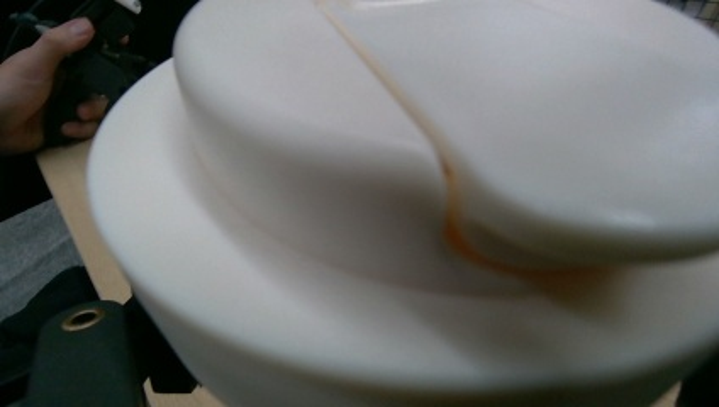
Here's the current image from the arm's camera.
the point at (21, 87) camera distance = 32.6 centimeters
depth reading for the point at (114, 80) = 34.6 centimeters
the point at (44, 94) z distance from camera = 33.7 centimeters
